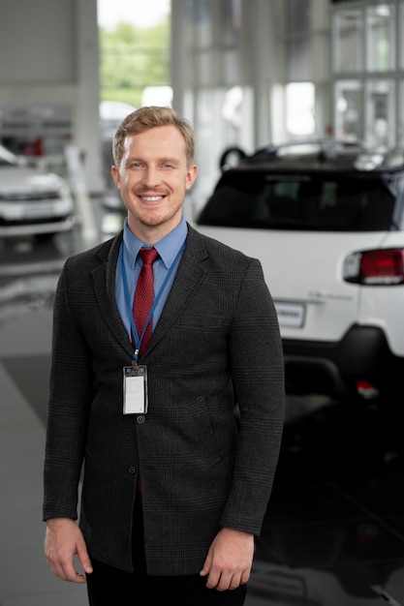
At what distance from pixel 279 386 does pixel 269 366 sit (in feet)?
0.18

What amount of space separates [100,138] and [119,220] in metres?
13.1

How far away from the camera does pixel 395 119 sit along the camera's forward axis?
2735 cm

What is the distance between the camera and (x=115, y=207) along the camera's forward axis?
32858 mm

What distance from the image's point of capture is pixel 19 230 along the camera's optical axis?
23148 mm

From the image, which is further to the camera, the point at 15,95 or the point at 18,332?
the point at 15,95

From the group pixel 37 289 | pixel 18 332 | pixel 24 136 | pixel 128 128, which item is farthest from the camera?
pixel 24 136

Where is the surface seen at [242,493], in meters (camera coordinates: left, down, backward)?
(-0.09, 0.42, -3.07)

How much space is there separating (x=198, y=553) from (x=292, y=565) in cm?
292

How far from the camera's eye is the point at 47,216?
919 inches

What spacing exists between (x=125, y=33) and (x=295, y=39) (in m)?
13.3

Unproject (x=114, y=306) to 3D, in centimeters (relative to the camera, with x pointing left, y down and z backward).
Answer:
(19, 1, -313)

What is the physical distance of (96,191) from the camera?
4142cm

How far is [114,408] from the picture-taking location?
3.13m

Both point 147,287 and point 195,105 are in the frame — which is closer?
point 147,287

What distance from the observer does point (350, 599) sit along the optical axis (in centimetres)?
552

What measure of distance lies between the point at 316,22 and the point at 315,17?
130mm

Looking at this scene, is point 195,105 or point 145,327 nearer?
point 145,327

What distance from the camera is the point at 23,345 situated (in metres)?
12.3

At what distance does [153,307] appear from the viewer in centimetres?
313

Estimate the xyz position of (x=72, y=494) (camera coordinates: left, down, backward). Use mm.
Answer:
(300, 443, -3257)

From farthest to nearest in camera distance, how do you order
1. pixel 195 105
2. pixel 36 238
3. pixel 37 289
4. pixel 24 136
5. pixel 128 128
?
pixel 195 105
pixel 24 136
pixel 36 238
pixel 37 289
pixel 128 128

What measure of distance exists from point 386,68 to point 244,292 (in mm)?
25514
